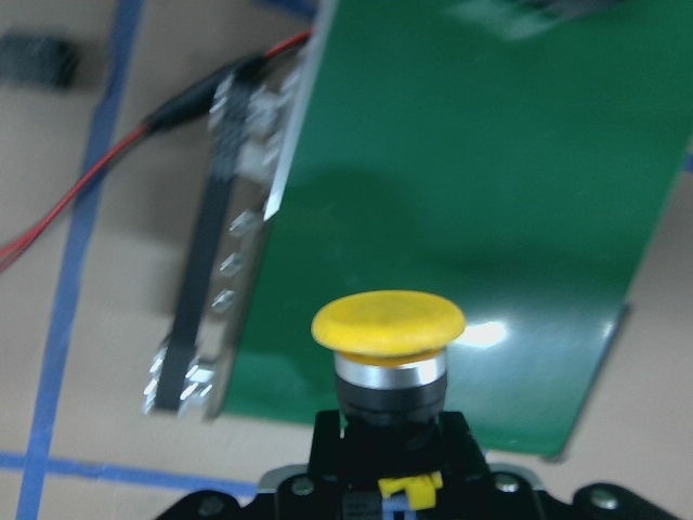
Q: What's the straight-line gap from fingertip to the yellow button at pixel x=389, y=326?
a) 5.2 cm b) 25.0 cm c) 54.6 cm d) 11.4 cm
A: a
